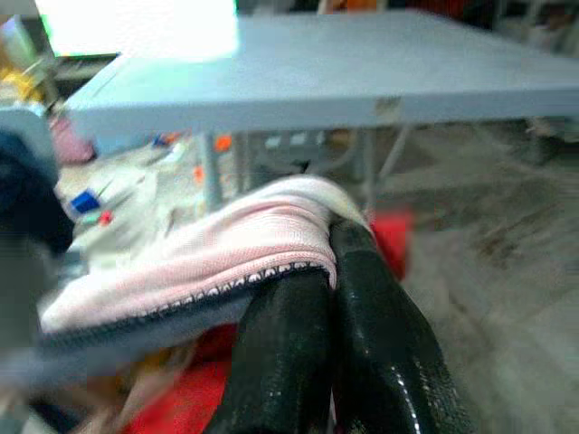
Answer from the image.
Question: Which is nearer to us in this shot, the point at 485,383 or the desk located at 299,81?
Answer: the desk located at 299,81

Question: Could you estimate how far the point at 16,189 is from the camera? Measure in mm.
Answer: 545 mm

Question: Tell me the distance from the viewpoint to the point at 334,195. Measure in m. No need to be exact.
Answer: 0.11 m

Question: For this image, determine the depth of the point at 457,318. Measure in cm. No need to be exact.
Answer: 105 cm

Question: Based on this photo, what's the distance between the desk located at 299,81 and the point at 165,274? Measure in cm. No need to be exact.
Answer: 45 cm

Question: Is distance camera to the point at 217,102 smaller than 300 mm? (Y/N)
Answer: N

